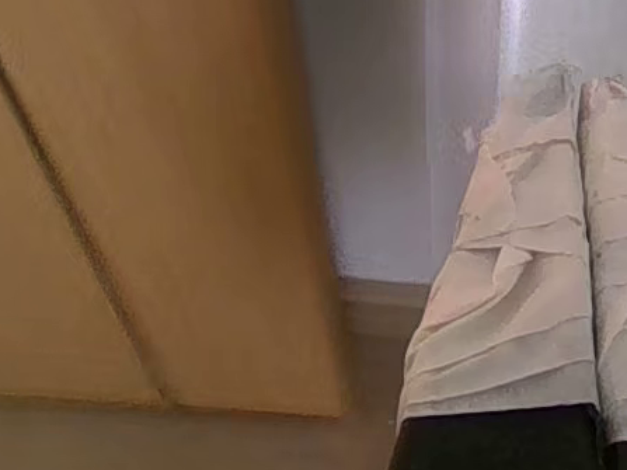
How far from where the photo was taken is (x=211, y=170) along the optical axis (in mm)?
560

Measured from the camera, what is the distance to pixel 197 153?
54.9 cm

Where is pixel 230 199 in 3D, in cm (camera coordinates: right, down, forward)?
(-4.8, -2.3, 58.1)

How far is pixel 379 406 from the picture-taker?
85.8cm

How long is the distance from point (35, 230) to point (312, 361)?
0.229 meters

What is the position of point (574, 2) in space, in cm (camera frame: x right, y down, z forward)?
(31.0, -27.8, 104.1)

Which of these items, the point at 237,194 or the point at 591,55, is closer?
the point at 237,194

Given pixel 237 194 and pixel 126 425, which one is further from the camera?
pixel 126 425

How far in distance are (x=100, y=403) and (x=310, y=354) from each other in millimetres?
244

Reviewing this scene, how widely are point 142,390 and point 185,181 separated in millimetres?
287

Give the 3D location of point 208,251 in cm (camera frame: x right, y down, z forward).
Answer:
(-6.6, 1.0, 63.0)

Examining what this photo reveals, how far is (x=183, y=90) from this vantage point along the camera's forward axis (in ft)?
1.662

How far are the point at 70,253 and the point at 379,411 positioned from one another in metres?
0.335

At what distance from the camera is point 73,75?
0.512 meters

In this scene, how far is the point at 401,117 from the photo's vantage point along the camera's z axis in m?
0.676

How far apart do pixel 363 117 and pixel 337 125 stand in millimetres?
22

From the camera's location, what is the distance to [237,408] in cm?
85.9

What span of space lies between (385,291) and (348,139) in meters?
0.210

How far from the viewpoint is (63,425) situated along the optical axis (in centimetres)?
87.9

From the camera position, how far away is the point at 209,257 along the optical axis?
0.636 m

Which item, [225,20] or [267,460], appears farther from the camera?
[267,460]
